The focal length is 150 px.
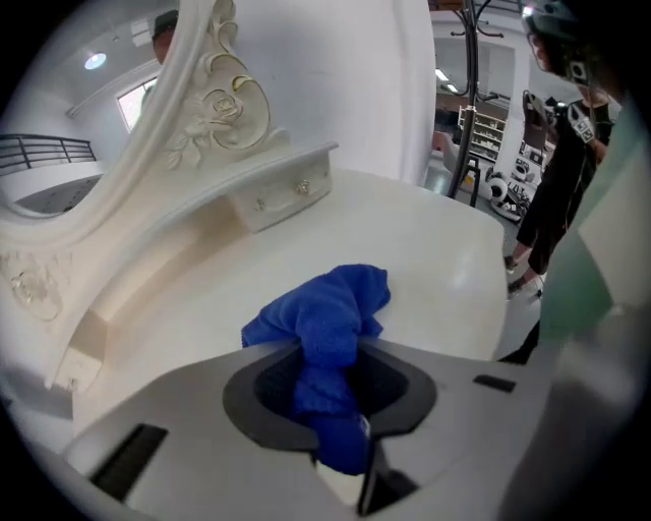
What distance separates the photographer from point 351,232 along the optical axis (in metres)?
0.203

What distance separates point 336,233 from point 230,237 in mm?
174

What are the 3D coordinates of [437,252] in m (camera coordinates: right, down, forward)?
(0.135, -0.010, 0.161)

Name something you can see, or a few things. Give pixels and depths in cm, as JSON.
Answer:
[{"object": "fuzzy blue microfiber cloth", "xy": [332, 322], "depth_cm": 8.9}, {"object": "glossy cream-white desk", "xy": [438, 266], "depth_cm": 14.9}]

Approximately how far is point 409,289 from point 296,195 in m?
0.200

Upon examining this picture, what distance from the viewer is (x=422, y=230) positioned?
188 millimetres

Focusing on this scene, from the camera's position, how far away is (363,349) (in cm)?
8.1

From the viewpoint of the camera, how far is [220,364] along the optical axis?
60 mm

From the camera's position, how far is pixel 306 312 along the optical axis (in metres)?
0.096

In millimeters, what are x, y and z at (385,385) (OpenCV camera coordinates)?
(31, 65, 65)

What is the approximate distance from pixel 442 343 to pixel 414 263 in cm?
8.7

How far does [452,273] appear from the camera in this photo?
0.460 ft

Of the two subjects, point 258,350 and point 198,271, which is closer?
point 258,350

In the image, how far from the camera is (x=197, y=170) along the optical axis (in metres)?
0.191

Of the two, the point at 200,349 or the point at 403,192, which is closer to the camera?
the point at 200,349

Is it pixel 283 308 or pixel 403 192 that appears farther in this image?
pixel 403 192

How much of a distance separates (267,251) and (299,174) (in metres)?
0.123

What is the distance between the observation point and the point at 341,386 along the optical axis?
0.075 m
